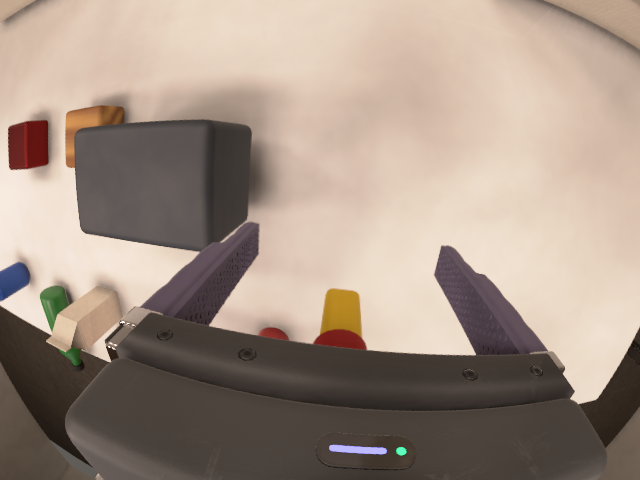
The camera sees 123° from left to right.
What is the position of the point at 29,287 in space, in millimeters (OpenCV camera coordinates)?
(-756, 124, 509)

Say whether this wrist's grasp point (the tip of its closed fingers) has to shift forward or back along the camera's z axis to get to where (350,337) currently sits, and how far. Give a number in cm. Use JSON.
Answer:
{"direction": "back", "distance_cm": 3.5}

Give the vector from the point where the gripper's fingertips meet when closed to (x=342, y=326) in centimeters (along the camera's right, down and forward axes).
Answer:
(-0.6, 4.9, -1.9)

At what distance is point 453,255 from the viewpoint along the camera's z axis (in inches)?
7.17

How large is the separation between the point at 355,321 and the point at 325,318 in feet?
0.067

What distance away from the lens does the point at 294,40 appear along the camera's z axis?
0.319 metres

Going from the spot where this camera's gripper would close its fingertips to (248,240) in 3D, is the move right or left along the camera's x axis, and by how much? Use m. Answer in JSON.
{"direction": "left", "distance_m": 0.065}

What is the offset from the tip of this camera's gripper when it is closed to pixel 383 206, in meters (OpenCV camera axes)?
(0.061, -0.050, 0.171)

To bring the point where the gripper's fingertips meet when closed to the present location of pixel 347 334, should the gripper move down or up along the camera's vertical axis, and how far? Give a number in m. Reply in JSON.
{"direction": "down", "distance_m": 0.050}

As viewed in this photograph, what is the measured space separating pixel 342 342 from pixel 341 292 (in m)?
0.068

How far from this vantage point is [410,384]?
0.064m

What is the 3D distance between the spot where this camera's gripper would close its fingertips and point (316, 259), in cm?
20.4

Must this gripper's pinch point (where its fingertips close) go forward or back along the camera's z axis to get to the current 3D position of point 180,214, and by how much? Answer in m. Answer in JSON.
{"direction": "forward", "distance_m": 0.037}

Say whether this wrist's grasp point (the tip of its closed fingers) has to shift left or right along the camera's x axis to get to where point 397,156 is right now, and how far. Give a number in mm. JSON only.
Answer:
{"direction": "right", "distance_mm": 76}

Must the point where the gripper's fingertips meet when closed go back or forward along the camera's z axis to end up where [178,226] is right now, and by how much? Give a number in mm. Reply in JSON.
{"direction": "forward", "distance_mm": 41}

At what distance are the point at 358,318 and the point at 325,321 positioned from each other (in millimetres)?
24

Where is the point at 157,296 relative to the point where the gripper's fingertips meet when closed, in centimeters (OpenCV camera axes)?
(-8.5, 1.5, -10.2)

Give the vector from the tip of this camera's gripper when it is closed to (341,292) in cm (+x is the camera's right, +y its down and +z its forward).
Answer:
(-0.4, 3.4, 2.5)

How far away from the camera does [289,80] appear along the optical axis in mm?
336

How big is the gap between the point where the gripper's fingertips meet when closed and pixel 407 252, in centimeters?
21.2
